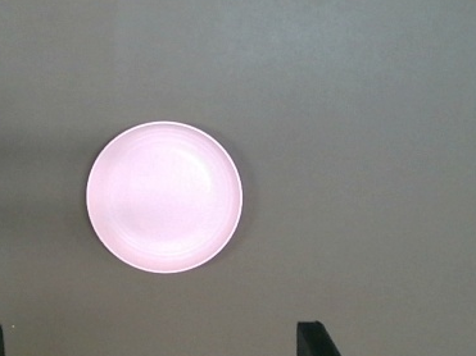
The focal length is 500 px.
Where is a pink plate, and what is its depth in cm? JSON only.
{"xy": [164, 197], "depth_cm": 64.4}
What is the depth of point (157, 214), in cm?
64.7
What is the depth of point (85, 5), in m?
0.62
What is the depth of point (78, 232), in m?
0.66
